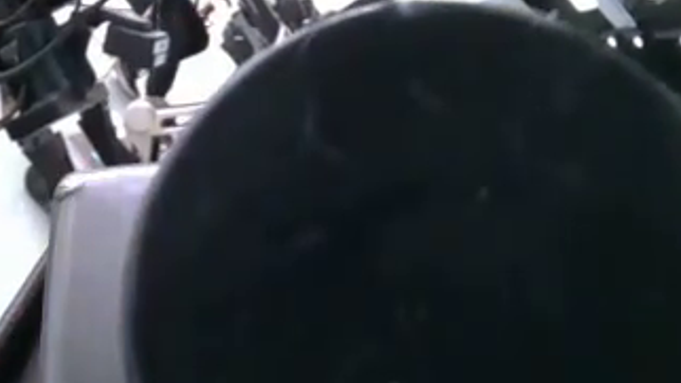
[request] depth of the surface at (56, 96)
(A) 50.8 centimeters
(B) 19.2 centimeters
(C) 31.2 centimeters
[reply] A
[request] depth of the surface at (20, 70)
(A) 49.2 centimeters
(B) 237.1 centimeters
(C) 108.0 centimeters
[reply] A
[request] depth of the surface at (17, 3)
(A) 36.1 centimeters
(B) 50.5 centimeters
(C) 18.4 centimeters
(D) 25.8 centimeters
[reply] B
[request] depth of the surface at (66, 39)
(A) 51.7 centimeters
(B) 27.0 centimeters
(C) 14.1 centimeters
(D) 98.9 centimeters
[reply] A
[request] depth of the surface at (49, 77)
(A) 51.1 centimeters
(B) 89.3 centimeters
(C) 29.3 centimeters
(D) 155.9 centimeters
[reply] A
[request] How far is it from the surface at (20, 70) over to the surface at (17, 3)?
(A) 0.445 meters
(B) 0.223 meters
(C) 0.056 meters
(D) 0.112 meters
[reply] C
